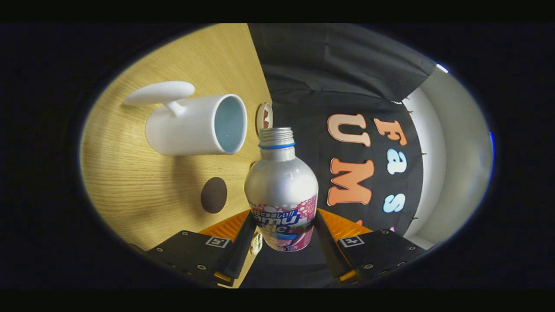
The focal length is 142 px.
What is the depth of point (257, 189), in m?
0.106
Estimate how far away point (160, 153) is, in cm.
13.2
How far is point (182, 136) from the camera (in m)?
0.105
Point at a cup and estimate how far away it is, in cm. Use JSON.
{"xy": [197, 125], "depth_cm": 10.0}
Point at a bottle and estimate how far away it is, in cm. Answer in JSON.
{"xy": [281, 190], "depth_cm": 10.1}
